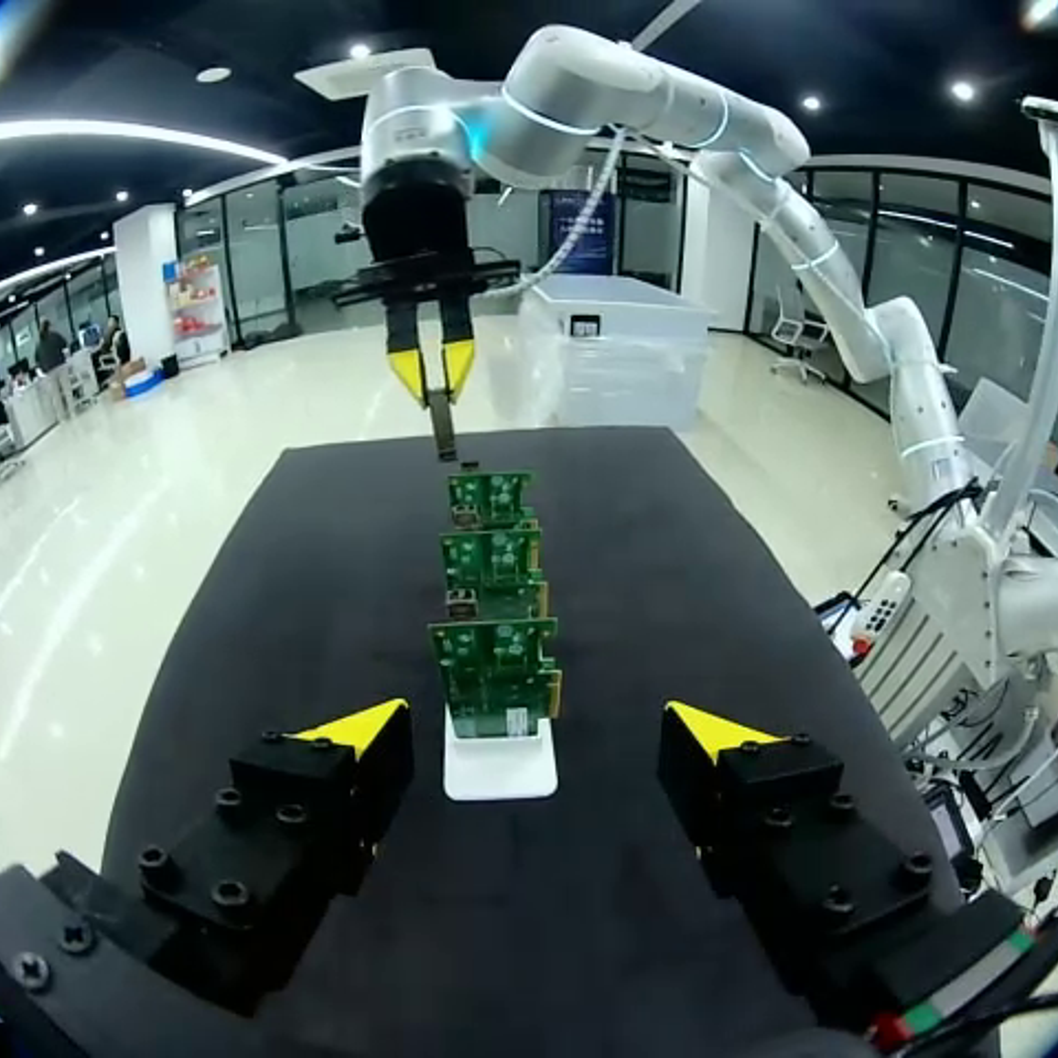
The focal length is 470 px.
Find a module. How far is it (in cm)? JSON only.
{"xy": [503, 682], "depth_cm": 25.7}
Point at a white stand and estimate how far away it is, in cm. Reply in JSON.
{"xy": [483, 770], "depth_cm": 30.2}
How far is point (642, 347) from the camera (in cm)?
235.0
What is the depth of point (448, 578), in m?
0.30
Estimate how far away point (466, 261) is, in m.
0.28
